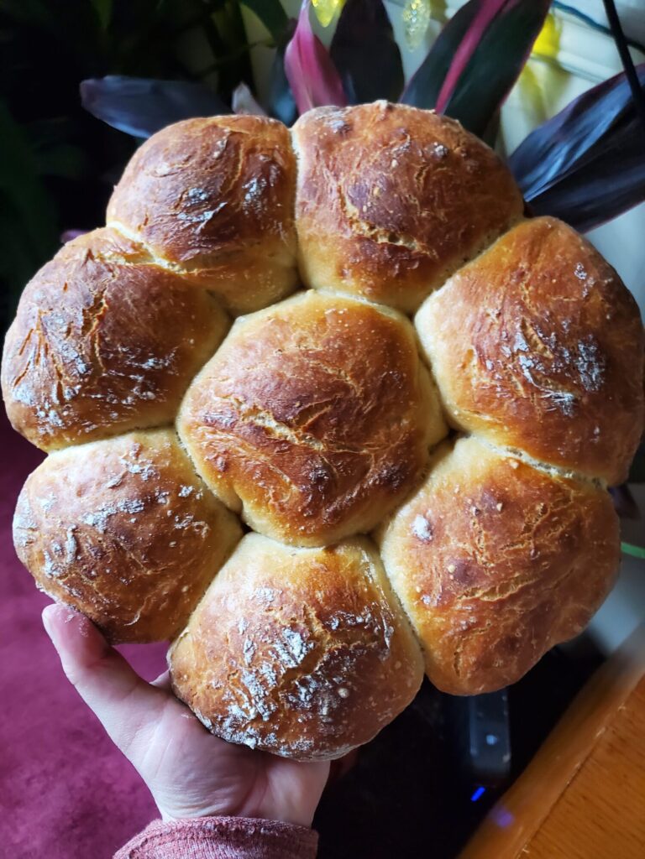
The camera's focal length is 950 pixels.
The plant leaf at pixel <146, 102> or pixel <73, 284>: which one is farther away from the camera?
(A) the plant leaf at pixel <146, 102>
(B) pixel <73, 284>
A
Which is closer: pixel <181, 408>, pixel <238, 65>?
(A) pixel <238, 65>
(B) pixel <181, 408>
B
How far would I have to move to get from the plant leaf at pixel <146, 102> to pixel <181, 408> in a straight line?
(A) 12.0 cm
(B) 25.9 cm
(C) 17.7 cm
B
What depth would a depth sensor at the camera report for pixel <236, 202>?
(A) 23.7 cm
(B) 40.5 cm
B
